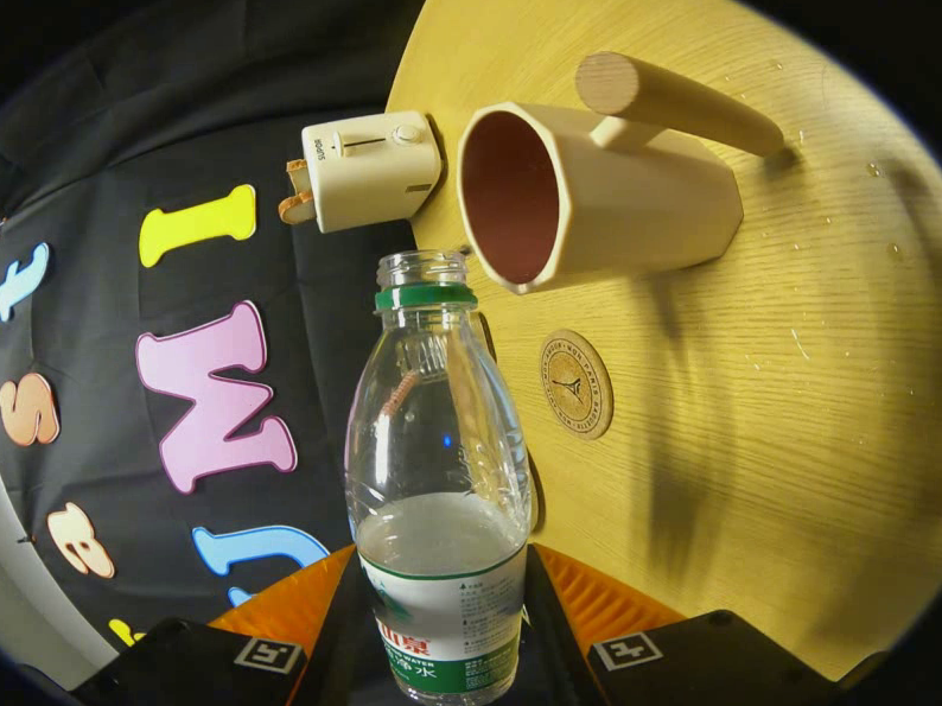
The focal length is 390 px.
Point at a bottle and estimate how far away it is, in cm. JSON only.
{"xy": [438, 470], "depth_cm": 10.3}
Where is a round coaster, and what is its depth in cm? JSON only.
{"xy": [575, 379], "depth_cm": 29.0}
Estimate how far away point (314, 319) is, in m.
0.640
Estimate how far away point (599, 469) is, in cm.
29.0
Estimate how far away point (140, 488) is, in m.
0.566
